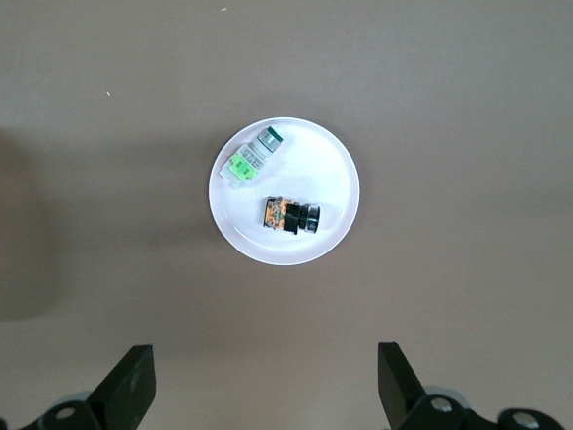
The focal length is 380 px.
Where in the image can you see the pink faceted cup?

no pink faceted cup in this image

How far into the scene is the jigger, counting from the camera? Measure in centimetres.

no jigger in this image

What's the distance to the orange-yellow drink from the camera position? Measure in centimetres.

not visible

